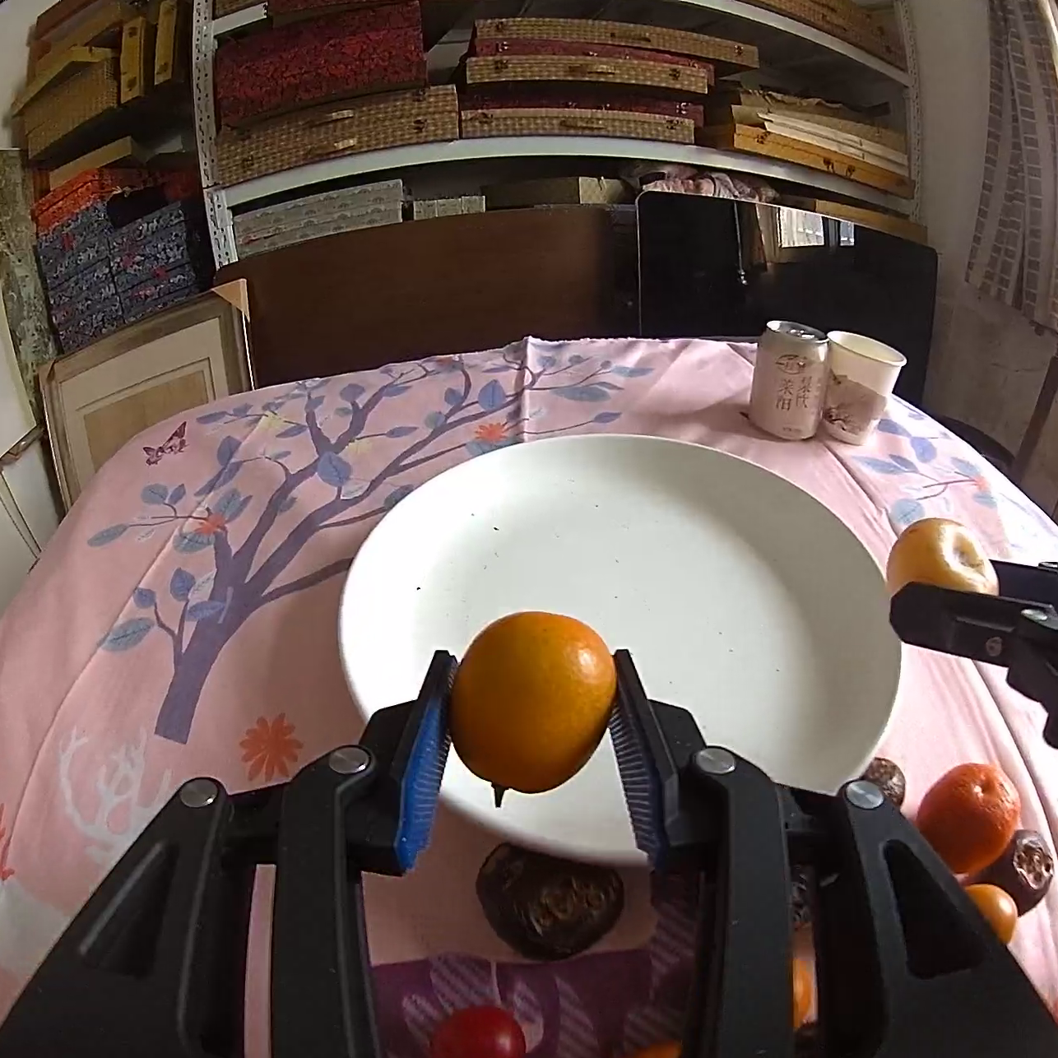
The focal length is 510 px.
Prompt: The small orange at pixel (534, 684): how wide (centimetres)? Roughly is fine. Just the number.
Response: 3

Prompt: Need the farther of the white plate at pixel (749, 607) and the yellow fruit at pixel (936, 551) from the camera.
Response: white plate

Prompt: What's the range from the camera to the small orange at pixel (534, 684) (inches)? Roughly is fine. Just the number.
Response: 4

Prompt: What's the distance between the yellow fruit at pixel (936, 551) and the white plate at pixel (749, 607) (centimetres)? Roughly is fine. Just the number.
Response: 12

